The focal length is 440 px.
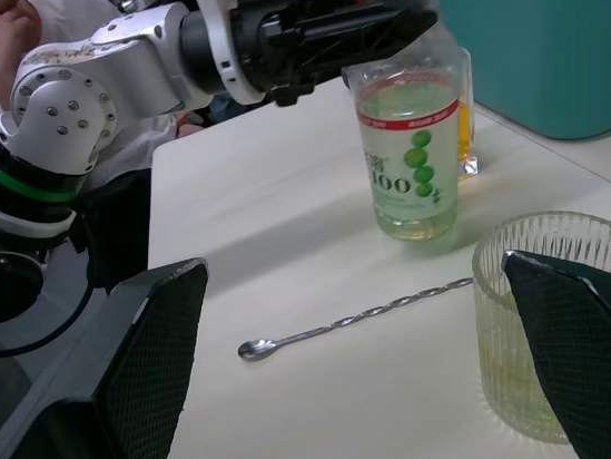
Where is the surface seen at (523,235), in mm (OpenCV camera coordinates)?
(106, 3, 209)

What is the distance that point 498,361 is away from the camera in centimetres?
19.8

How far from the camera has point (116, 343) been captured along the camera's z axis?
0.06 meters

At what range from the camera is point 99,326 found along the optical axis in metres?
0.07

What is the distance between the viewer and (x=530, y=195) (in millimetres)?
354

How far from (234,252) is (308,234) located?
71 millimetres

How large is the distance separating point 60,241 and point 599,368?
326 mm

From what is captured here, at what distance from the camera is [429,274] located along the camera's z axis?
0.32 metres

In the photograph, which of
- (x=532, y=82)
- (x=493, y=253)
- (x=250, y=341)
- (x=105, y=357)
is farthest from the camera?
(x=532, y=82)

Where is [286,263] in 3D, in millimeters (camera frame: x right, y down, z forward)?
(-16, 29, 371)

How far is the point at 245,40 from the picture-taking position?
0.777ft

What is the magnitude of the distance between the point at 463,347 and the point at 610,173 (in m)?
0.21

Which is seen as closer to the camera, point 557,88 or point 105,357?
point 105,357

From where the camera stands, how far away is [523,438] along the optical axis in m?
0.21

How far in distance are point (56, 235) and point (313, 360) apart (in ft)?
0.64

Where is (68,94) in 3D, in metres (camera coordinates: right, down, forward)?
(-0.135, -0.077, 0.252)

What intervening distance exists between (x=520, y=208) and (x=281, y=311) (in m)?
0.20

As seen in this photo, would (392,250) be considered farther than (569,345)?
Yes

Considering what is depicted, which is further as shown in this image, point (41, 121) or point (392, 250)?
point (392, 250)

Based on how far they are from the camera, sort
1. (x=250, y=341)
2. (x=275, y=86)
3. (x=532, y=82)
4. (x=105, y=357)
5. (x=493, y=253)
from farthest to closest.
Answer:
(x=532, y=82), (x=250, y=341), (x=275, y=86), (x=493, y=253), (x=105, y=357)

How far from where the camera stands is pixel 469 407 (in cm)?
23.3

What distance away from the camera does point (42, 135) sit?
10.15 inches

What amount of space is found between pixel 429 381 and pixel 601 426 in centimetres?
19.3
